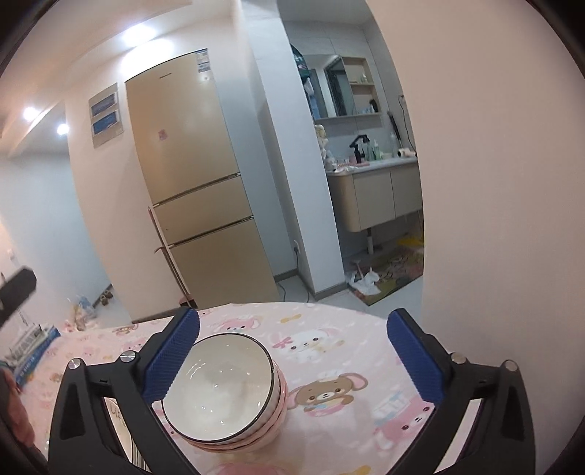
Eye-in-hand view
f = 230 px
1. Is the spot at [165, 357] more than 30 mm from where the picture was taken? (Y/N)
Y
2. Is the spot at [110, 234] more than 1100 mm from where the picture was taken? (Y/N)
Y
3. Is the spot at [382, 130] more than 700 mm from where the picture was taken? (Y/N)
Y
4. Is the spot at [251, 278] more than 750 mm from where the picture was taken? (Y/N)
Y
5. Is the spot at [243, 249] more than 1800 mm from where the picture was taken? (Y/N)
N
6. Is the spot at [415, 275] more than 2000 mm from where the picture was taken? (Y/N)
N
